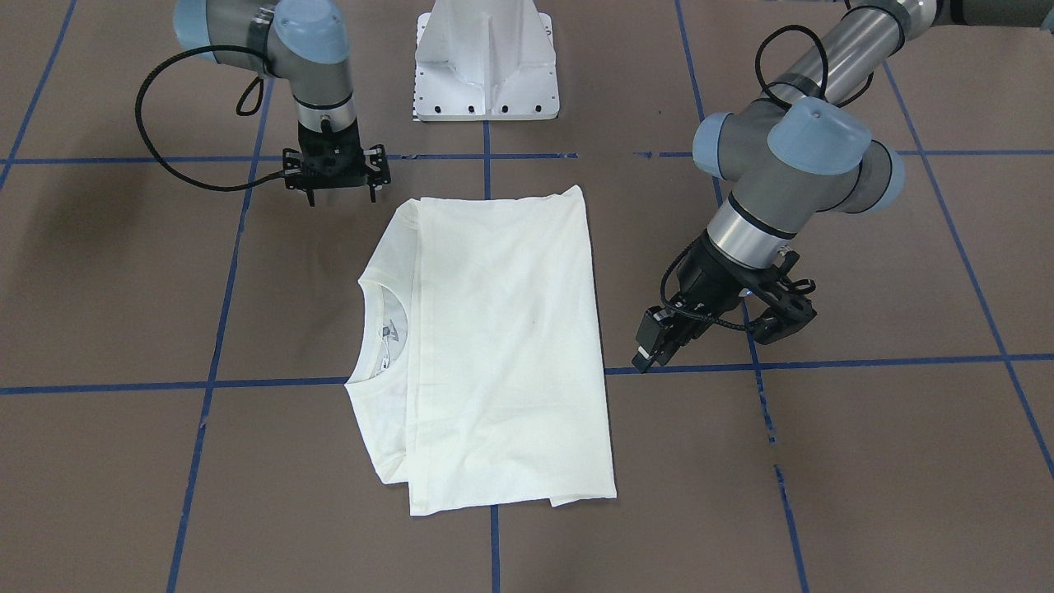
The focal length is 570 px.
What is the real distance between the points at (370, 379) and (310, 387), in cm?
8.6
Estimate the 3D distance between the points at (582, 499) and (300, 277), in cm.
53.5
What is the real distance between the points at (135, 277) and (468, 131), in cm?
58.5
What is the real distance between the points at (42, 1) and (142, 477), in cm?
96.0
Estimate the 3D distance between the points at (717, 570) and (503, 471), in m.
0.305
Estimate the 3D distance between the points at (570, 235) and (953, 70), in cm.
89.1
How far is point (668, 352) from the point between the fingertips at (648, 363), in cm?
2.7
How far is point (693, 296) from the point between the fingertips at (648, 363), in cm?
13.2
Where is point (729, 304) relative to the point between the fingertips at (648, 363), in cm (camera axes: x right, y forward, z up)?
6.2, -10.6, 7.3
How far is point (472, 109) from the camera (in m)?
1.020
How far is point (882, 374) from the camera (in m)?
0.864
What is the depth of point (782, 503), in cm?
77.7
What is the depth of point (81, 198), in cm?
92.3
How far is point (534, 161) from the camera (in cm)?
100.2
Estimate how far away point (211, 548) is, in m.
0.724
